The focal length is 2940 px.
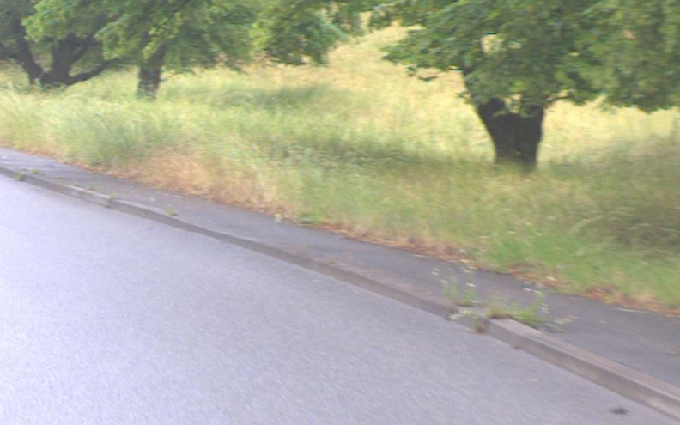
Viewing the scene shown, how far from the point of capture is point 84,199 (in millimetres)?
33941

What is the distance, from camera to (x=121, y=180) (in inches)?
1384

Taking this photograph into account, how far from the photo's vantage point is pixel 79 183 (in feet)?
119

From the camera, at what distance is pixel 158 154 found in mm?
39979

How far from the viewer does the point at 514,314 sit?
60.1 ft

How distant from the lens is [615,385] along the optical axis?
50.8 ft

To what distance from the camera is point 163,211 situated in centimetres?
3140

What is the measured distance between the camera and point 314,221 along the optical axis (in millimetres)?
30064

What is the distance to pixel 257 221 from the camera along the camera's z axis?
2969 centimetres
